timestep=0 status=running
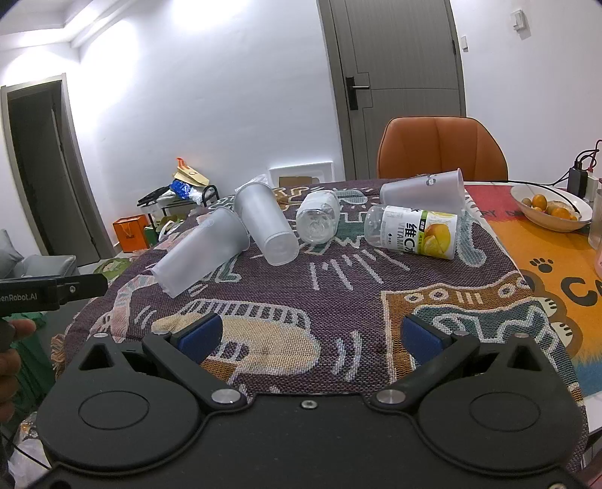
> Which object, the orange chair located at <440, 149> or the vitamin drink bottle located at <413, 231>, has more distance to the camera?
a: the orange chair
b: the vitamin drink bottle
a
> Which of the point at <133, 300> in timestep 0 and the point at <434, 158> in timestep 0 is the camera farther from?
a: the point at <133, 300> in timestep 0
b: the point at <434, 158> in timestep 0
b
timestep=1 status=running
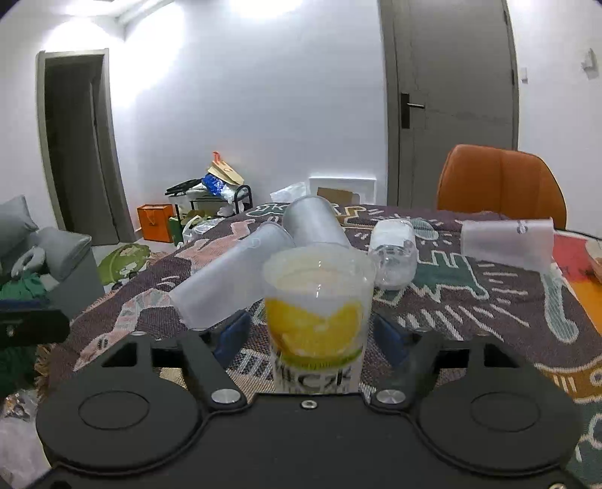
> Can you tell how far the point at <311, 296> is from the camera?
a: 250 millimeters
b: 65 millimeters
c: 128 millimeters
c
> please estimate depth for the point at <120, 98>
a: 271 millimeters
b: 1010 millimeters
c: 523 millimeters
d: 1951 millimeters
d
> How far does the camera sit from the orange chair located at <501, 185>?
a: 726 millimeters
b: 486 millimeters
a
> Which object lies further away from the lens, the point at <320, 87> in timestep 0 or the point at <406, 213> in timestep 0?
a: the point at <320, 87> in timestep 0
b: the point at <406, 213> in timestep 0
a
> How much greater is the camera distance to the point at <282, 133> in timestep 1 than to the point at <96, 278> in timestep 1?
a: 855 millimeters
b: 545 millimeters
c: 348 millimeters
b
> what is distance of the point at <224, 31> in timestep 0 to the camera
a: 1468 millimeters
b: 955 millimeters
a
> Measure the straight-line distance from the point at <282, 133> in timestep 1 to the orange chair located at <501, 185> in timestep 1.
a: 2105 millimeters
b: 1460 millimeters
b
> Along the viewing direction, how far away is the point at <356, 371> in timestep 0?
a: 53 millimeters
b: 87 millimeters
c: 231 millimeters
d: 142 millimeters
c
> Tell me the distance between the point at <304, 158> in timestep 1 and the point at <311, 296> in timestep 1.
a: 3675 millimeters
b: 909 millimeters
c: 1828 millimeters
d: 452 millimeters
c
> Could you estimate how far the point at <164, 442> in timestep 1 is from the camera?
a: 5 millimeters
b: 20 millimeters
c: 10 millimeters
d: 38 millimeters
d
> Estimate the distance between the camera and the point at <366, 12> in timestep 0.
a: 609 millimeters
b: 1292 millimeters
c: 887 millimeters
b
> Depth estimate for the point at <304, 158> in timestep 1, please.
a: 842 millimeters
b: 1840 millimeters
b
